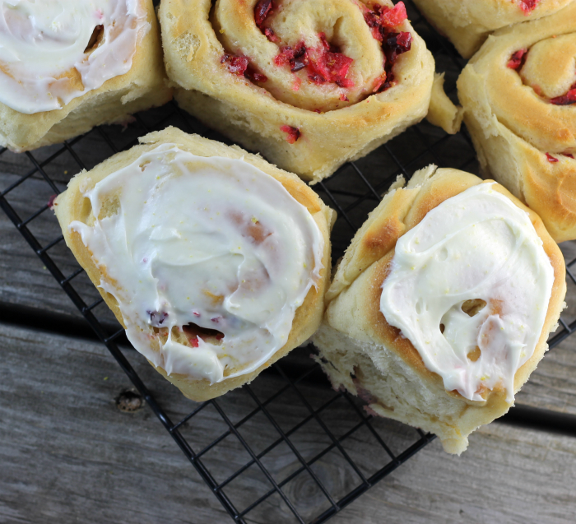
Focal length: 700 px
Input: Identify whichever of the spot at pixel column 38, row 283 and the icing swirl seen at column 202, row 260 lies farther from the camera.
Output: the spot at pixel column 38, row 283
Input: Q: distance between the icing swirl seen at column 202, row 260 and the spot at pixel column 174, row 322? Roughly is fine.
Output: 1 inch
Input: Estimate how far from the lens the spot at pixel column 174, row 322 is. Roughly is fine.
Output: 9 inches
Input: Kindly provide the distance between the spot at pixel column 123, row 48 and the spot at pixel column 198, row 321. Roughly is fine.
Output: 4 inches
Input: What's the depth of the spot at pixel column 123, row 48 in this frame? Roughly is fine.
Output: 9 inches
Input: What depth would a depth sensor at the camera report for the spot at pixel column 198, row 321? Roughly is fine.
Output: 9 inches
